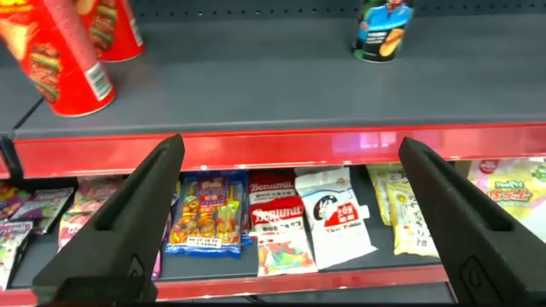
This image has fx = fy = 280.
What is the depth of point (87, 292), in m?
0.060
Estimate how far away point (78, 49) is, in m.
0.271
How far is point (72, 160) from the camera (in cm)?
28.9
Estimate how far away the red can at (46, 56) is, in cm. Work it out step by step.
Physical span ≈ 6.6 cm
Edge pixels: (22, 68), (87, 37)
Span in pixels = √((87 − 22)² + (68 − 37)²) = 72 px
Depth = focal length × physical span ÷ span in pixels = 280 × 6.6 ÷ 72 = 25.7 cm
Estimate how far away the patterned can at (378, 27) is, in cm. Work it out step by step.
Physical span ≈ 5.7 cm
Edge pixels: (359, 23), (403, 33)
Span in pixels = √((403 − 359)² + (33 − 23)²) = 45 px
Depth = focal length × physical span ÷ span in pixels = 280 × 5.7 ÷ 45 = 35.5 cm
